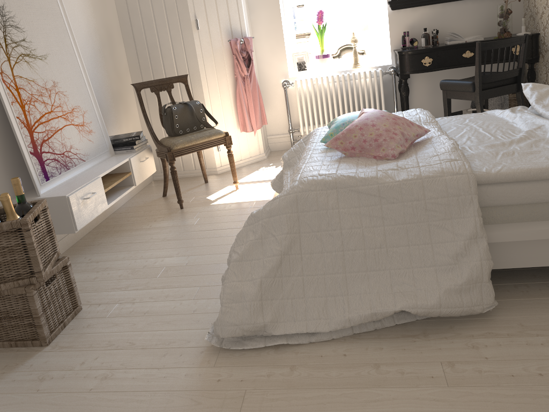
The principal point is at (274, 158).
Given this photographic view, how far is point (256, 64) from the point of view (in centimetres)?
444

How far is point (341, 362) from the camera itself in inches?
62.5

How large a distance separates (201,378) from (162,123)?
2.36 meters

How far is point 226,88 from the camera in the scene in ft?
13.4

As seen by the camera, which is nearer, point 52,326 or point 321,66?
point 52,326

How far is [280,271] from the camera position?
1.79 meters

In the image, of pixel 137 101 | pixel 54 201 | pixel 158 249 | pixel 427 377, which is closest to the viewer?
pixel 427 377

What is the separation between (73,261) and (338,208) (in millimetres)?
1705

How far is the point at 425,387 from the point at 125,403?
0.95 metres

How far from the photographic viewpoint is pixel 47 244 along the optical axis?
2026 millimetres

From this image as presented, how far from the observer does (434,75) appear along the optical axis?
14.1ft

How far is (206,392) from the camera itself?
1536 mm

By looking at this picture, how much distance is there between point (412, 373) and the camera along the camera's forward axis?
1494 mm

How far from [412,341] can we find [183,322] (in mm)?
912

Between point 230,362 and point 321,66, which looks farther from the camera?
point 321,66

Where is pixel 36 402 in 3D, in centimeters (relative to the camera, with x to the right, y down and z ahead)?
(-81, 83, 161)

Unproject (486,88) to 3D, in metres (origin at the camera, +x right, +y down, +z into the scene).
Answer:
(1.51, -0.50, 3.37)

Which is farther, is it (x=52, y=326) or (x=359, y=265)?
(x=52, y=326)

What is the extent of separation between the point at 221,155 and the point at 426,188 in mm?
2593

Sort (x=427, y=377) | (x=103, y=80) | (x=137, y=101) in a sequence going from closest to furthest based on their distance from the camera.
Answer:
(x=427, y=377) < (x=103, y=80) < (x=137, y=101)

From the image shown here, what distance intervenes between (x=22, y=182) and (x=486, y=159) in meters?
2.34

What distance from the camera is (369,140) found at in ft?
6.86

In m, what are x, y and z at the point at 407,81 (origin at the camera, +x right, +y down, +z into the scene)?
(1.13, -0.66, 4.04)
